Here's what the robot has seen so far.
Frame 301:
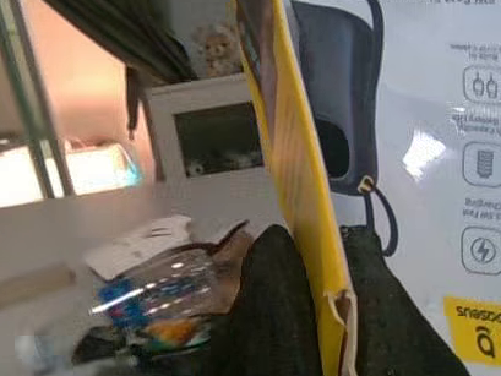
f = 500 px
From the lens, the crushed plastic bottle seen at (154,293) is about 380 millimeters away.
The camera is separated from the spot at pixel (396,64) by 127 millimeters.
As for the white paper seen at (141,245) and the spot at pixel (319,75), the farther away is the white paper seen at (141,245).
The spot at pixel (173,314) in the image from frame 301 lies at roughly 368 millimeters from the camera.
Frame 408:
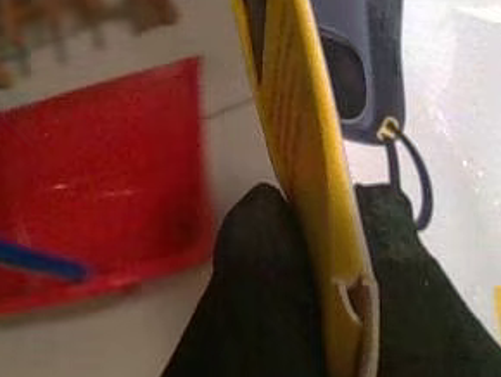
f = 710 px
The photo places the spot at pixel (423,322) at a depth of 66 millimeters.
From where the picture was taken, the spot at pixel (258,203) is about 93 millimeters away.
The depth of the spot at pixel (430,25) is 129 millimeters.
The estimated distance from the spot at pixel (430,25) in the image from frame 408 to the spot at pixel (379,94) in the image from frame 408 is 20 millimeters.
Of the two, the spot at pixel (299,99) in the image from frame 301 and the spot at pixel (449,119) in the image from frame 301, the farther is the spot at pixel (449,119) in the image from frame 301.
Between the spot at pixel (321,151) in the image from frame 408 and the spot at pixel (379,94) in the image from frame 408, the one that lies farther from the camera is the spot at pixel (379,94) in the image from frame 408.
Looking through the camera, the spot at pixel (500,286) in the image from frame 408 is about 122 millimeters away.
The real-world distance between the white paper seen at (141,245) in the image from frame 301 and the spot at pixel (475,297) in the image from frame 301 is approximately 494 millimeters.
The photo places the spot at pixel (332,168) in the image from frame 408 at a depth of 71 millimeters.
